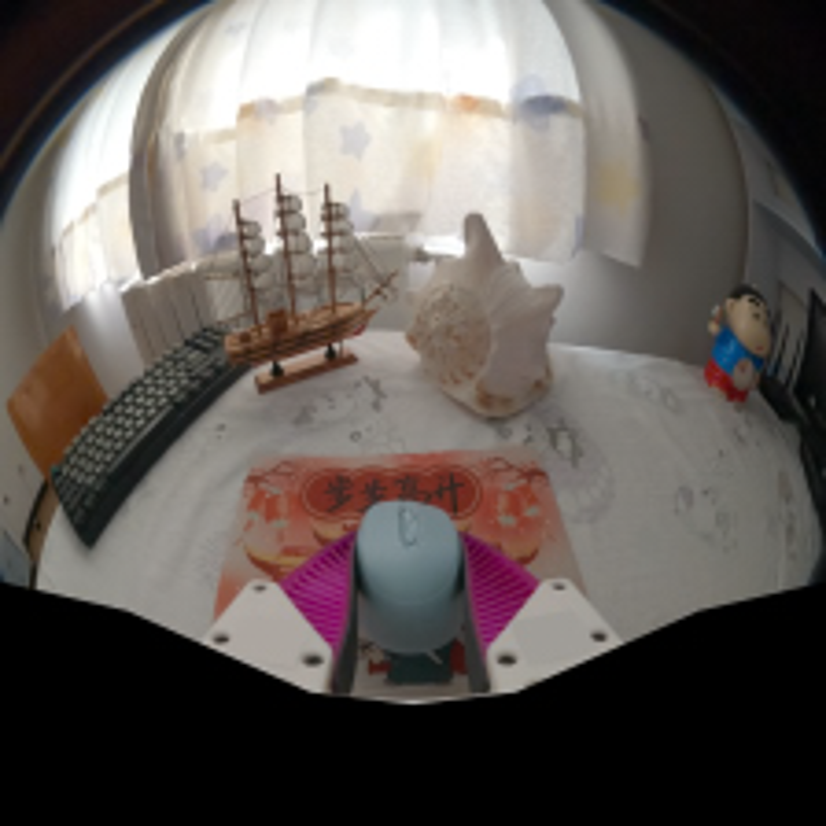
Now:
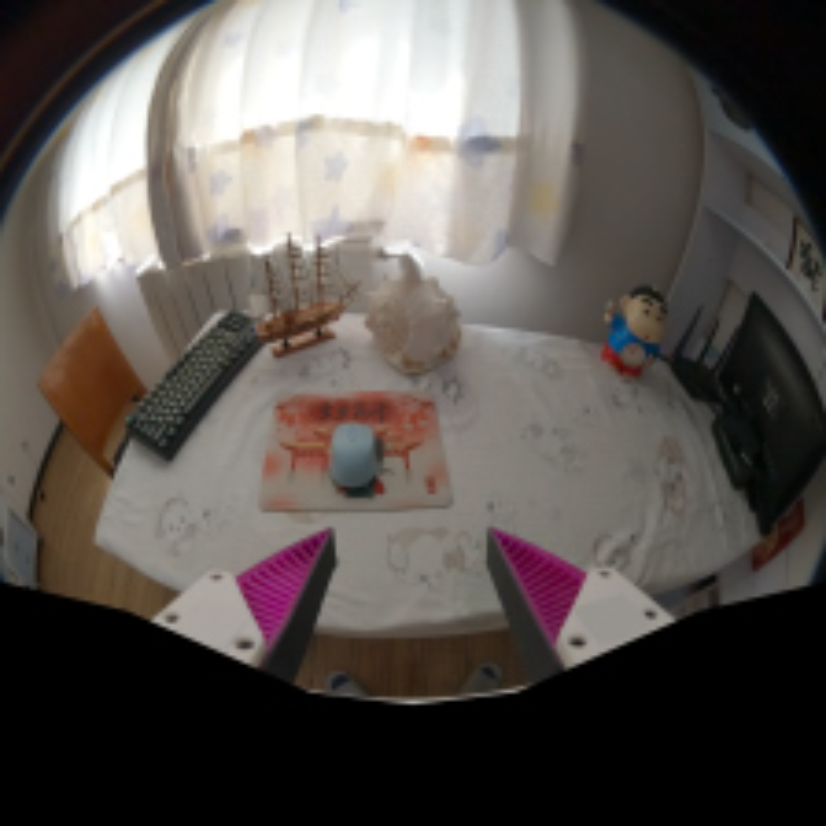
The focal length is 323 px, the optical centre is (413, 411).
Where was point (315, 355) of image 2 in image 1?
[324, 389]
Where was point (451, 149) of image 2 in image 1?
[504, 114]
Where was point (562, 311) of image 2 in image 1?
[640, 332]
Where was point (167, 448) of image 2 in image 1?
[85, 526]
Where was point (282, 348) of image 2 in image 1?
[270, 377]
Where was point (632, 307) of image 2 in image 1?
[739, 312]
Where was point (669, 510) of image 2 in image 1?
out of view
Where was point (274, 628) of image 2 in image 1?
on the gripper
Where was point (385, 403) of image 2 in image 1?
[456, 475]
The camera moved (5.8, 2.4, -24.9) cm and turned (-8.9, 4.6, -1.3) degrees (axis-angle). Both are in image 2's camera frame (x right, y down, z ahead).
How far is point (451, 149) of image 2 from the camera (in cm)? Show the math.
Match in image 1: (504, 114)
Lens distortion: too large to triangulate
Estimated depth ~ 51.6 cm
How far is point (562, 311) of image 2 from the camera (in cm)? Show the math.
Match in image 1: (640, 332)
Lens distortion: too large to triangulate
Estimated depth ~ 90.1 cm
